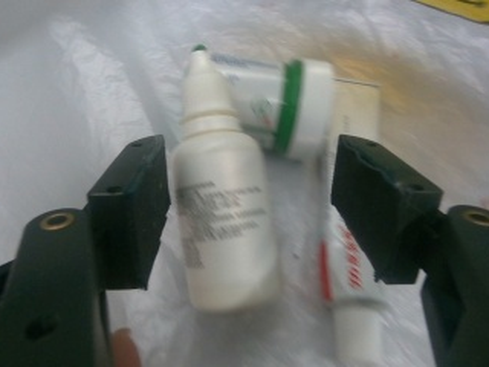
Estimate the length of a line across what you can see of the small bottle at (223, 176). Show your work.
Physical size ~ 2.8 cm
Opposite edges: (175, 184), (264, 171)
Apparent size = sqrt((264 - 175)**2 + (184 - 171)**2) = 90 px
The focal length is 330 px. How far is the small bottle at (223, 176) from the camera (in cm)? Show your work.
Distance from the camera = focal length * physical size / apparent size = 330 * 2.8 / 90 = 10.3 cm
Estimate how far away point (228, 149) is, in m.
0.10
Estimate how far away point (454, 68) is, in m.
0.19
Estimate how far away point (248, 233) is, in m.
0.10
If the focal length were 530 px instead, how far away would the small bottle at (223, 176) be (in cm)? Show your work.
Distance from the camera = focal length * physical size / apparent size = 530 * 2.8 / 90 = 16.5 cm
